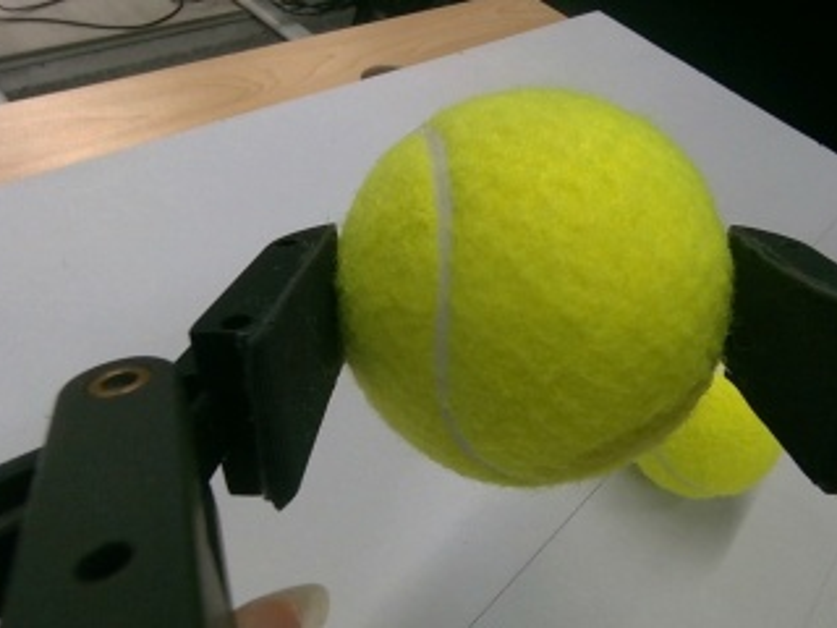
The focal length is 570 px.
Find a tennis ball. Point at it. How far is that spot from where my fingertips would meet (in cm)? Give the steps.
Where the fingertips would meet: at (519, 289), depth ≈ 10.8 cm
Tennis ball: at (534, 276), depth ≈ 8.0 cm
Forward = object depth - fingertip depth = 8.0 - 10.8 = -2.8 cm
Right of the fingertips ≈ 0.1 cm
Down from the fingertips ≈ -0.1 cm
Total distance = sqrt(forward^2 + right^2 + down^2) = sqrt((-2.8)^2 + 0.1^2 + (-0.1)^2) = 2.8 cm
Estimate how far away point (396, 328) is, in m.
0.090
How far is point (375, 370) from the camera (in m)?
0.096
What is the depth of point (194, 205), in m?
0.297
